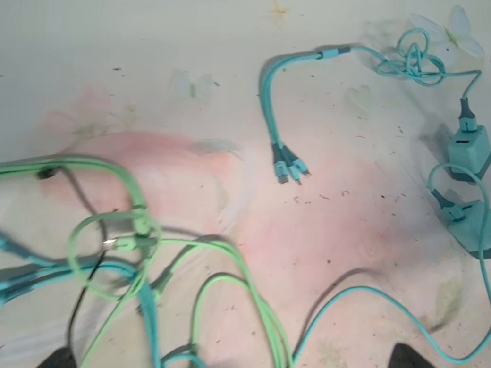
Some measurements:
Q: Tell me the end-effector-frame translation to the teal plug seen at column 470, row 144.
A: In the end effector's own frame, reaching the teal plug seen at column 470, row 144 takes a move of 25.8cm to the right, 3.4cm down and 24.8cm forward.
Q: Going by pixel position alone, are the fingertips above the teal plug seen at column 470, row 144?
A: No.
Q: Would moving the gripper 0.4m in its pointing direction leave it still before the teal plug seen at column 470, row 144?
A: No
